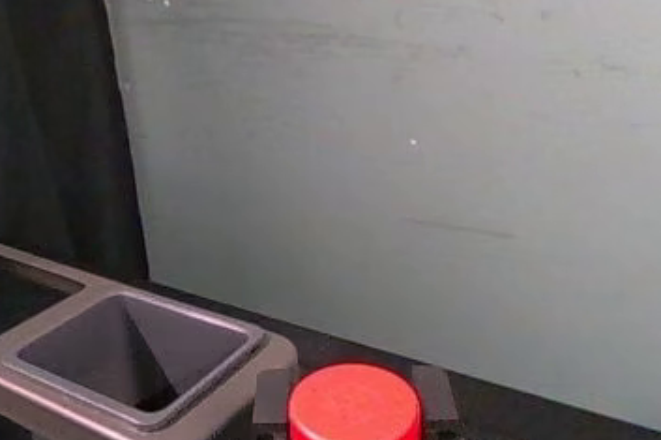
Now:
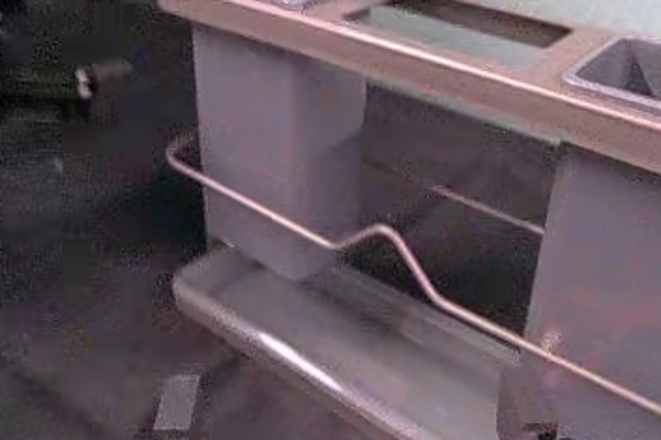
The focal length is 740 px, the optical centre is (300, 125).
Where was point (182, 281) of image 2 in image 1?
out of view
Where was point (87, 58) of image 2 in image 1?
out of view
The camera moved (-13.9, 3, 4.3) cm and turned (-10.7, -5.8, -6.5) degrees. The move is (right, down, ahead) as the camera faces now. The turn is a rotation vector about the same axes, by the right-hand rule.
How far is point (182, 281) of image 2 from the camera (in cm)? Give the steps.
Match in image 1: out of view, so can't triangulate
Depth ~ 34.1 cm
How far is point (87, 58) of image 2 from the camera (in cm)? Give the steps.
Match in image 1: out of view, so can't triangulate
Depth ~ 62.0 cm
